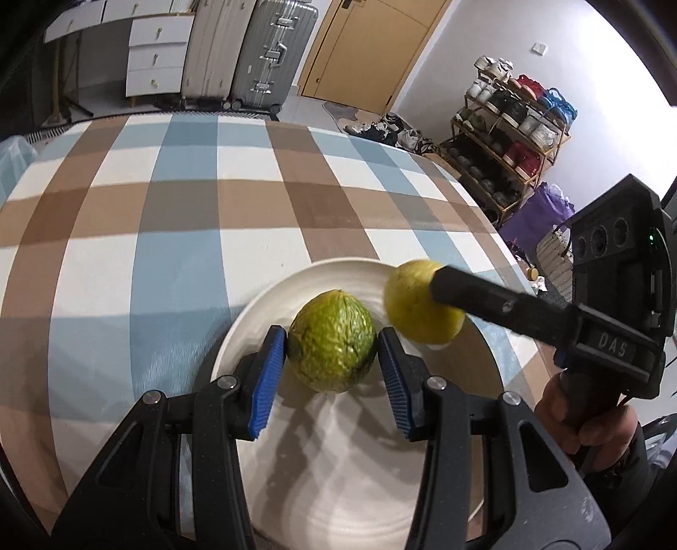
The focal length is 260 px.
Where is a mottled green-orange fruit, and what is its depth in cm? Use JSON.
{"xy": [332, 333], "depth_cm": 11.2}
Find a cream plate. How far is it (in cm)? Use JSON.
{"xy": [332, 476], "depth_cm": 11.8}
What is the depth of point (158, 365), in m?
0.12
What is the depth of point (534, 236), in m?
1.11
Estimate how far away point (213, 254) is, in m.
0.18
